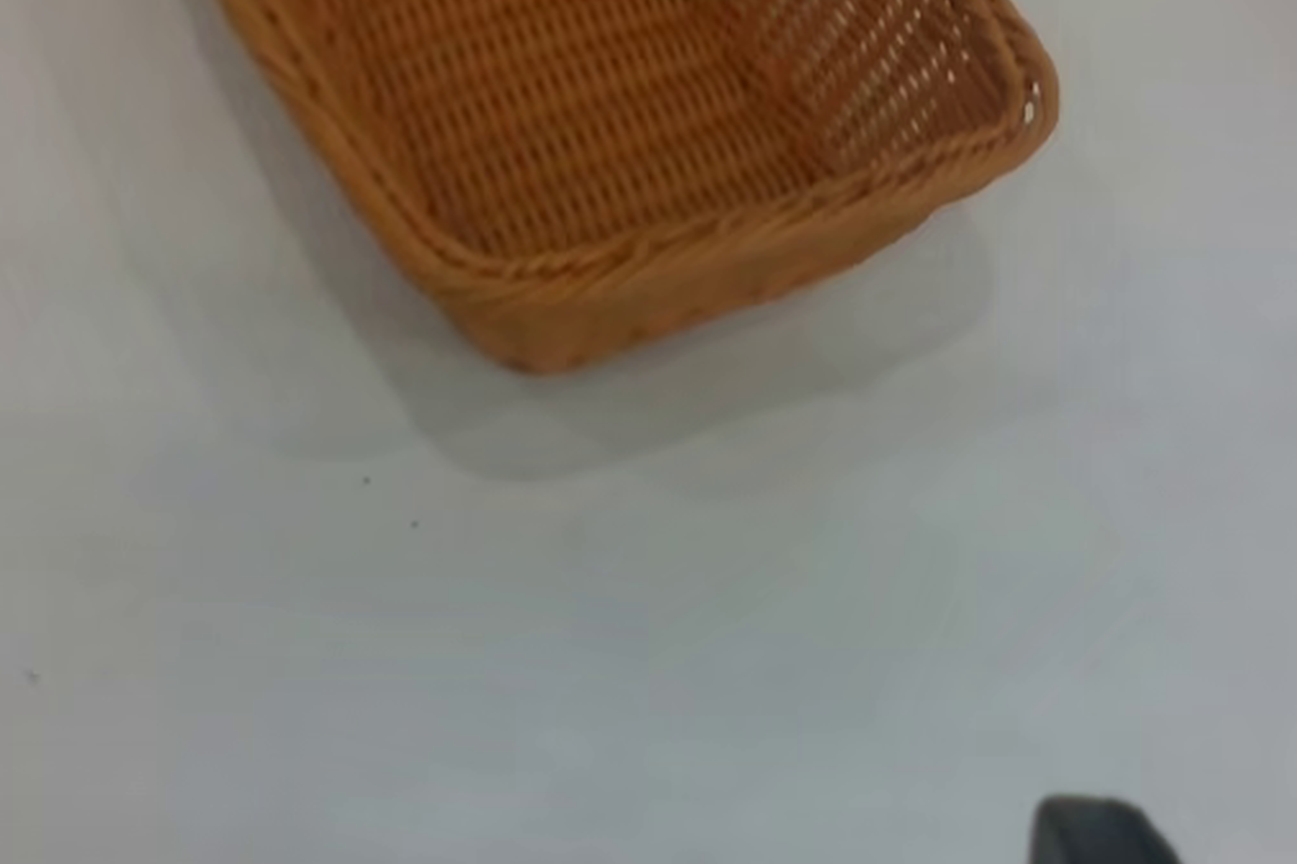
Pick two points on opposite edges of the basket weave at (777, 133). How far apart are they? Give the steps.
Physical size ≈ 20.6 cm
Edges: (308, 133), (1049, 133)
Size in the image = 1049 - 308 = 741 px
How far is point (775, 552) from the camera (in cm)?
46.5
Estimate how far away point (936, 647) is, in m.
0.457
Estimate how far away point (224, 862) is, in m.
0.406
